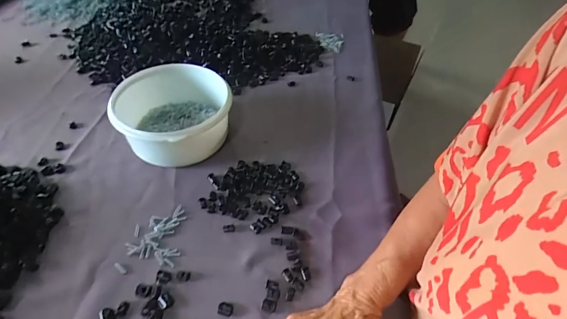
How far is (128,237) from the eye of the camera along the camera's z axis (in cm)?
39.4

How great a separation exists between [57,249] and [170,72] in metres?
0.28

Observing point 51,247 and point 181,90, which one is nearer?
point 51,247

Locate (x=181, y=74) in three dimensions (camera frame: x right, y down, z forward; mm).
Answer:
(-158, -131, 509)

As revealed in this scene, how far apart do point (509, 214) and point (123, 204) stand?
412 mm

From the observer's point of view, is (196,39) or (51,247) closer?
(51,247)

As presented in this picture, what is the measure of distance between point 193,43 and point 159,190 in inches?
12.13

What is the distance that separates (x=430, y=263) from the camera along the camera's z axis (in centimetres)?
25.8

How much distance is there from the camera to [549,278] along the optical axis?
0.16m

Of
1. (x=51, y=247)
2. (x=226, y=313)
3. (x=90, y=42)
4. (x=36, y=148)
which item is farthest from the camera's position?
(x=90, y=42)

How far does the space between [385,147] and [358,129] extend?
52 mm

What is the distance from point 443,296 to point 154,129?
1.413ft

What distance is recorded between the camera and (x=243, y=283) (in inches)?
14.17

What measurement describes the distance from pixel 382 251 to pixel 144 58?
0.51 metres

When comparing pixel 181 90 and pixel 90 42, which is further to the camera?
pixel 90 42

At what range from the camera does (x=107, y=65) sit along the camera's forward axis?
23.32 inches

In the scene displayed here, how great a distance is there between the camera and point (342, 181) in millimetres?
471

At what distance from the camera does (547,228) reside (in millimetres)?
169

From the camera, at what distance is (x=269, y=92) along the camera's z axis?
1.979ft

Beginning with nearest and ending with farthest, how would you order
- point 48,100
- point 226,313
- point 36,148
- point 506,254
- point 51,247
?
1. point 506,254
2. point 226,313
3. point 51,247
4. point 36,148
5. point 48,100

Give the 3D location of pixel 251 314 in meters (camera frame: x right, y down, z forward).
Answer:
(-0.033, 0.160, 0.340)

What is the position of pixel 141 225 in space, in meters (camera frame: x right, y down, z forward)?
(-0.175, 0.082, 0.406)

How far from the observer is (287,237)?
40.1cm
